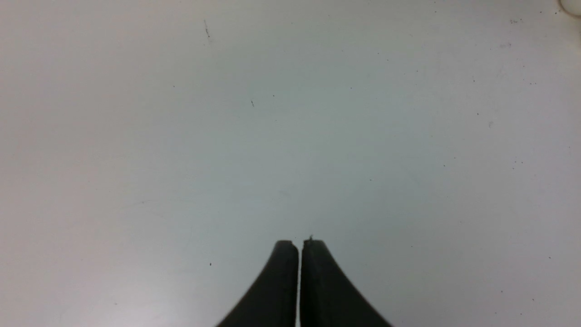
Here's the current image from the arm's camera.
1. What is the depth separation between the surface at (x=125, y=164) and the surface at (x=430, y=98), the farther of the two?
5.4 cm
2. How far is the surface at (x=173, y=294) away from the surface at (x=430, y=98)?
25.3 cm
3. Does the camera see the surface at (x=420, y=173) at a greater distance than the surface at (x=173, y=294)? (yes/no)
Yes
